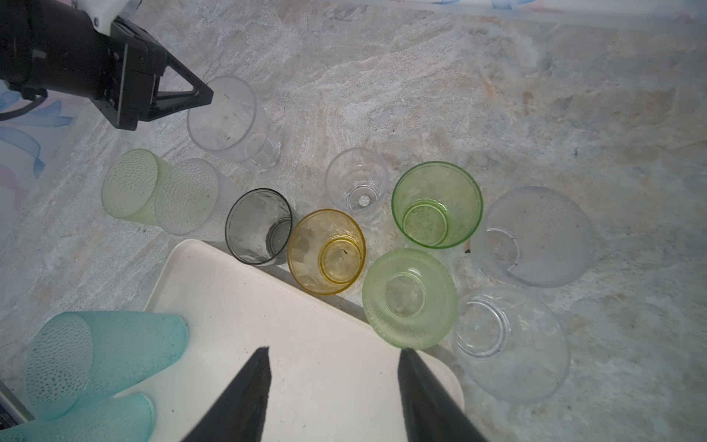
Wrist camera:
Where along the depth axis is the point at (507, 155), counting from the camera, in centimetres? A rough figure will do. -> 29 cm
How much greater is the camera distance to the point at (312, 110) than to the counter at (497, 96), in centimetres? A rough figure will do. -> 6 cm
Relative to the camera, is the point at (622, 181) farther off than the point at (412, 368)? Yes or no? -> yes
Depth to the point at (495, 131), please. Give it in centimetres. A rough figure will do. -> 29 cm
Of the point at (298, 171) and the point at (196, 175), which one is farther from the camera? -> the point at (298, 171)
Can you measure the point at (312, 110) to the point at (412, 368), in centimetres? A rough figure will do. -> 35 cm
